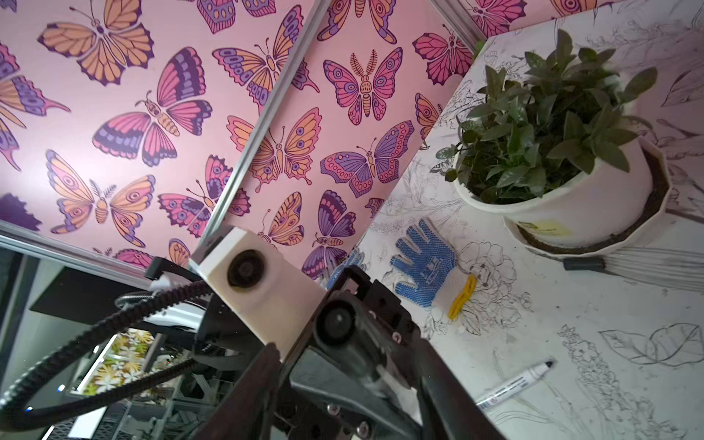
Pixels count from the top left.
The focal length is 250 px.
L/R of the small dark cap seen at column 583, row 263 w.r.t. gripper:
right
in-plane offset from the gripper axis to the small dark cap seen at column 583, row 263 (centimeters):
right by 27.9, then down by 8.9
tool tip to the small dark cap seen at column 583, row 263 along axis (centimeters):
16.7
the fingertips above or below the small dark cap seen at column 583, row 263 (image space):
below
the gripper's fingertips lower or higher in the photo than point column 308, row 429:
higher
